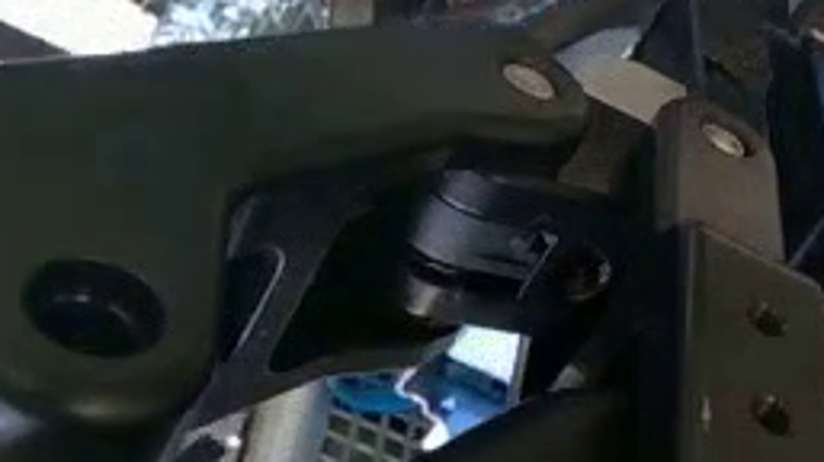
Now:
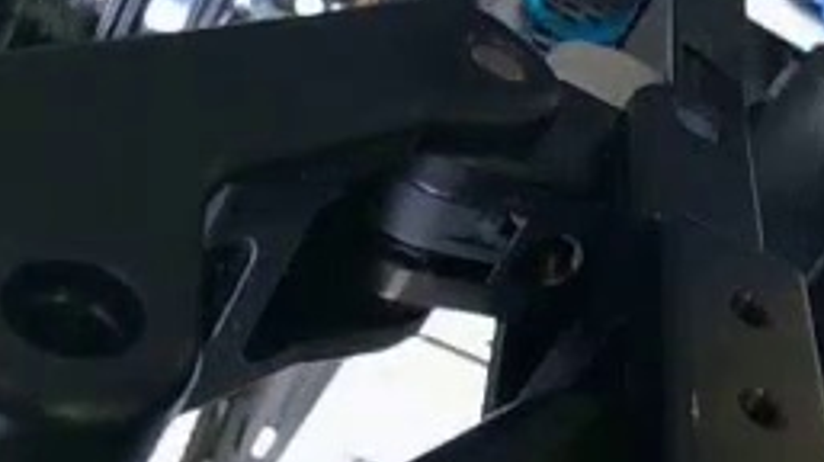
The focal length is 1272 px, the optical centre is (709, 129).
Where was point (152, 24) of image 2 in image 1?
out of view
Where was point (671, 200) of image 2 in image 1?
on the gripper
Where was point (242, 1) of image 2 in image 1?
hidden
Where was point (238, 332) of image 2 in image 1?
on the gripper
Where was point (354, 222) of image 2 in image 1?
on the gripper
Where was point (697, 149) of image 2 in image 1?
on the gripper
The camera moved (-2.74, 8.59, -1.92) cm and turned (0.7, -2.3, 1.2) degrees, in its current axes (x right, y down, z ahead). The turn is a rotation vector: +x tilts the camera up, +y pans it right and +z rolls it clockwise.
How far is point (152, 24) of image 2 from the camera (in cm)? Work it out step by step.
Match in image 1: out of view, so can't triangulate
Estimated depth: about 37.0 cm
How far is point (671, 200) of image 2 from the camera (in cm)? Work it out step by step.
Match in image 1: it moves with the camera, so can't triangulate
Estimated depth: about 10.3 cm
